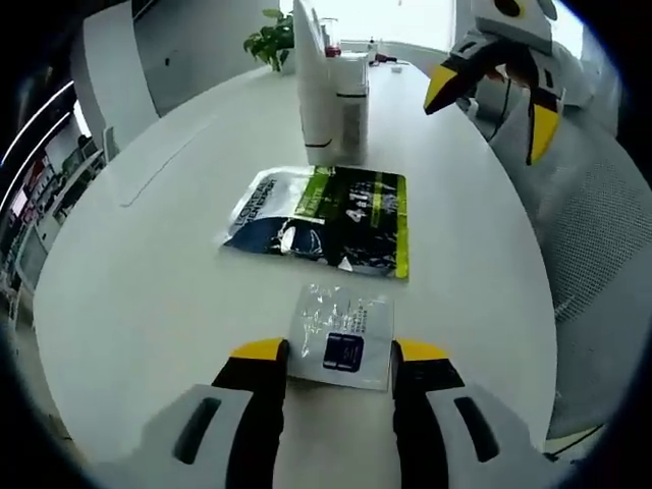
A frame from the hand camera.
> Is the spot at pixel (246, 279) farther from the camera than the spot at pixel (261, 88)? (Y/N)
N
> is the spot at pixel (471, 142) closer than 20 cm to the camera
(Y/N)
N
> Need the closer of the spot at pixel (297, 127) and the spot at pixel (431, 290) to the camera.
the spot at pixel (431, 290)
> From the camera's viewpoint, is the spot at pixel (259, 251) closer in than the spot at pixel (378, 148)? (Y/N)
Y
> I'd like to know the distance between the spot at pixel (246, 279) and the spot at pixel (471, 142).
38.1 cm
